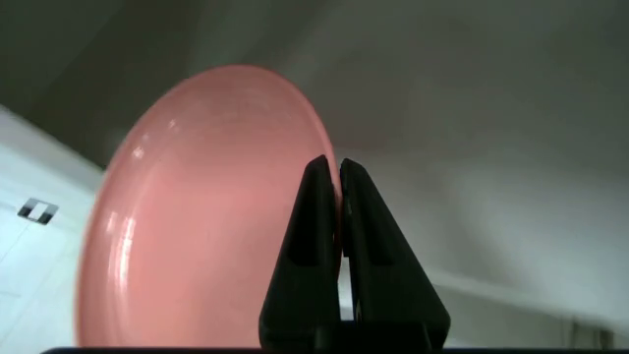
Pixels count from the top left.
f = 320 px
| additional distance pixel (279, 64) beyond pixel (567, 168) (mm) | 134 |
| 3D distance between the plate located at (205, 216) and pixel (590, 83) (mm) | 244 |
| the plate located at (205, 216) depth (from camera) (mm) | 165 |
